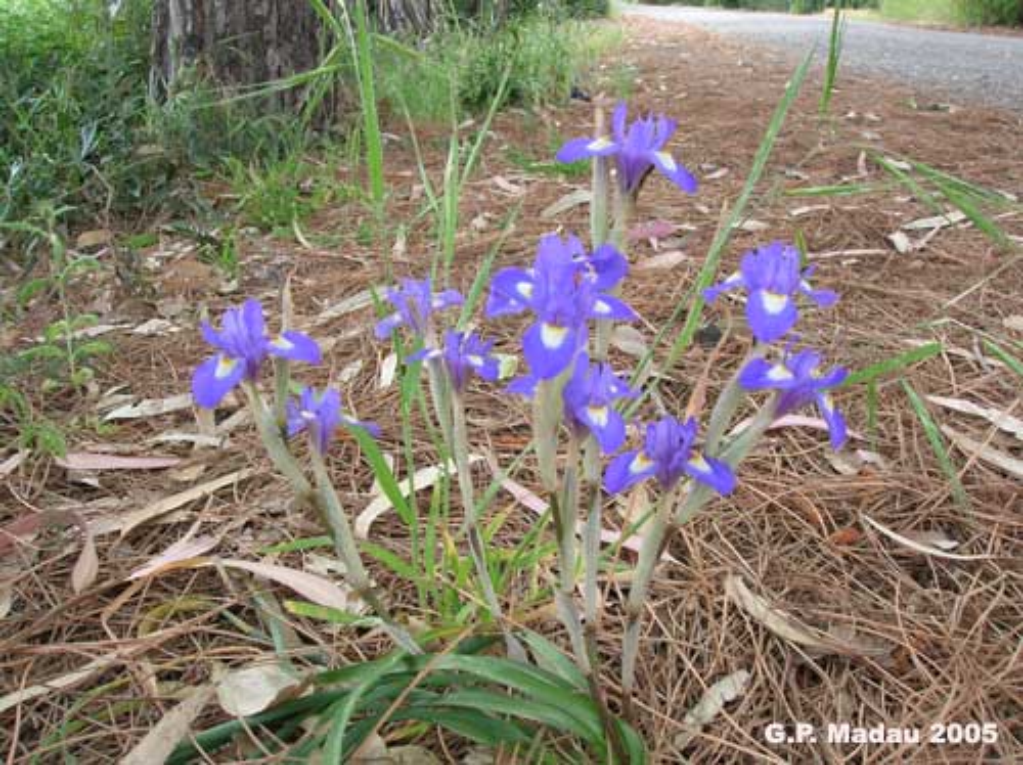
What's farther from the viewpoint: the green leaf at pixel (721, 244) or the purple iris flower at pixel (557, 301)? Tell me briefly. -> The green leaf, it's more distant.
I want to know how far the fallen eucalyptus leaf at pixel (921, 545) is from the green leaf at pixel (721, 244). No need to be exact. Tell me briefly. -> roughly 202 millimeters
Which one is more distant from the lens: the spot at (142, 361) or the fallen eucalyptus leaf at pixel (921, 545)? Tell me briefly. -> The spot at (142, 361), by depth.
From where the camera sits, does the spot at (876, 524) lie nearer than the flower stem at pixel (663, 534)? -> No
Range to the spot at (766, 639)? No need to be exact. Tell me briefly. -> Depth: 511 millimeters.
